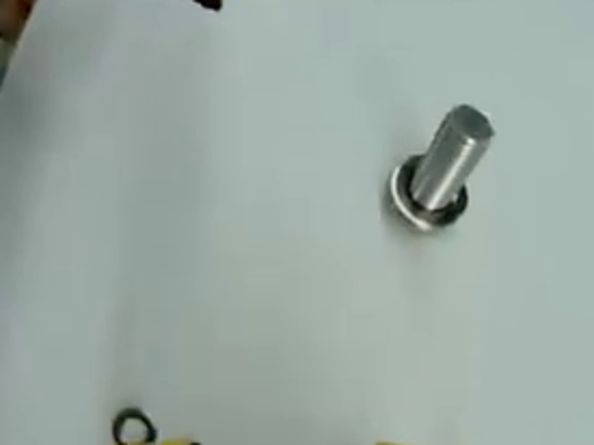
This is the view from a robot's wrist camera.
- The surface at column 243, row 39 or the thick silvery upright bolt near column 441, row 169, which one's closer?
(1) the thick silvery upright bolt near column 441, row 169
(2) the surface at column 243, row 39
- (1) the thick silvery upright bolt near column 441, row 169
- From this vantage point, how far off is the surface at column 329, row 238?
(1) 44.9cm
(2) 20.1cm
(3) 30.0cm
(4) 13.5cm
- (2) 20.1cm
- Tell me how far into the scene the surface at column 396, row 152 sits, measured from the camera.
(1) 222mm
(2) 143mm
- (1) 222mm
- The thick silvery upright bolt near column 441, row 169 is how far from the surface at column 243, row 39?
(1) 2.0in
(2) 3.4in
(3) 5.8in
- (3) 5.8in
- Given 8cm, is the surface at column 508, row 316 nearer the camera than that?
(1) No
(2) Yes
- (1) No
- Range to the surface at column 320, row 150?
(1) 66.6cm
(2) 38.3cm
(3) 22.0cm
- (3) 22.0cm
